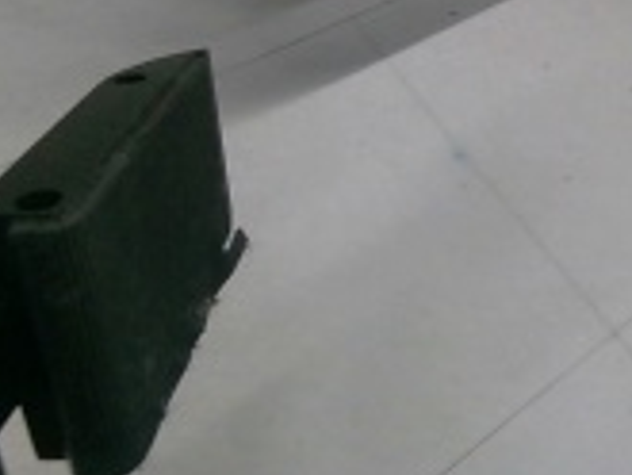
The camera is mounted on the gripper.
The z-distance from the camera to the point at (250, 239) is 16.5 cm.
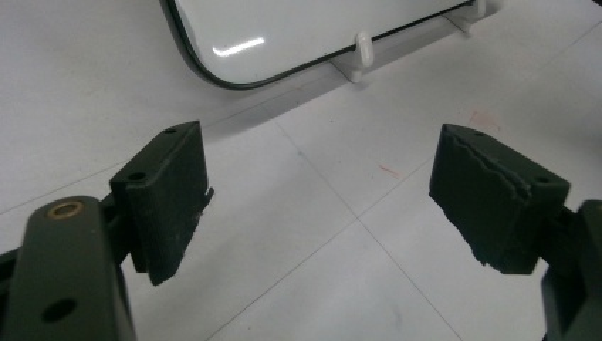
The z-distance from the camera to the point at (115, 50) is 18.9 cm.
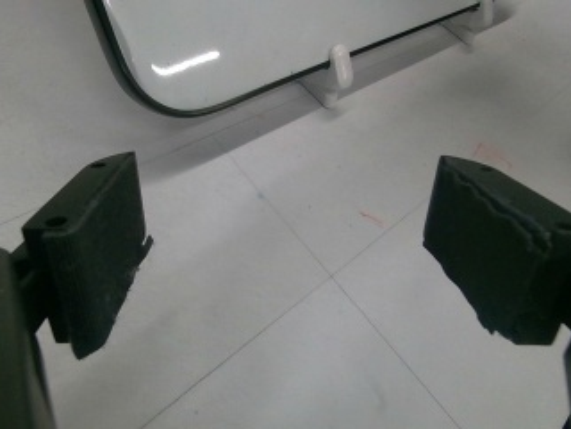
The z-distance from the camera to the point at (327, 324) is 16.2 cm.
